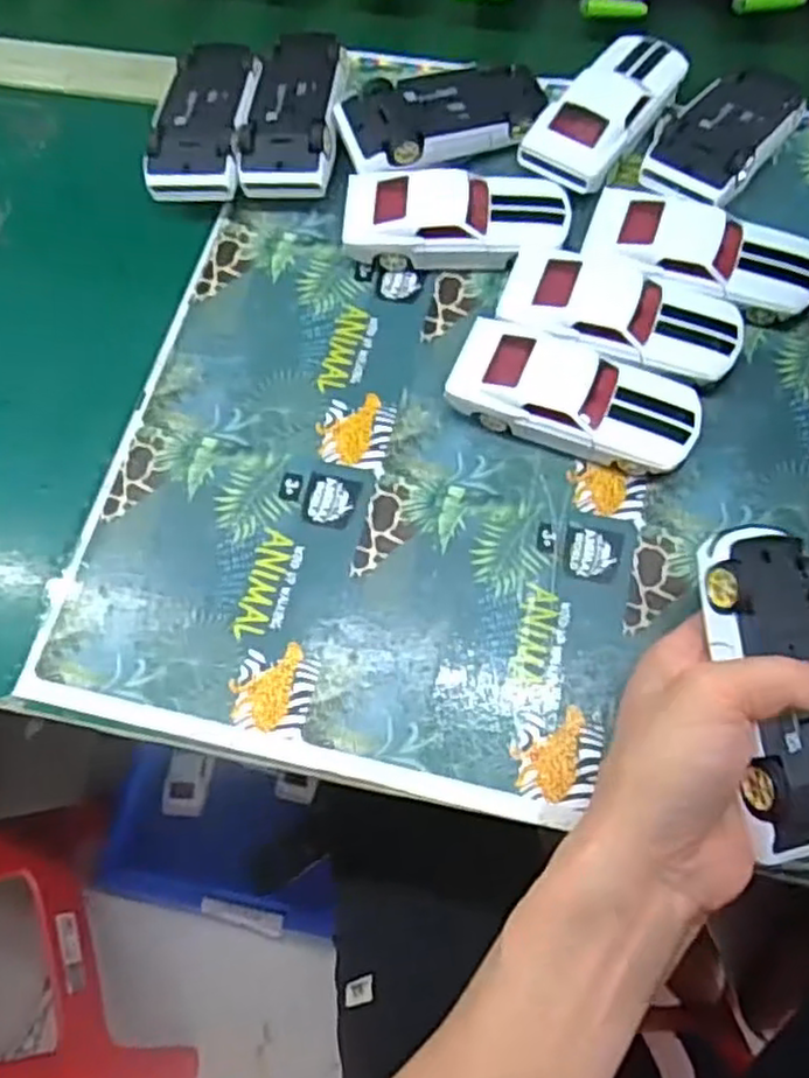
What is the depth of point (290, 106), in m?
0.492
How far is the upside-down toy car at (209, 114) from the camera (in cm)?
51.3
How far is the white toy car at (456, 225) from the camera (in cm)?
47.4
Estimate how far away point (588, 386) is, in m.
0.412
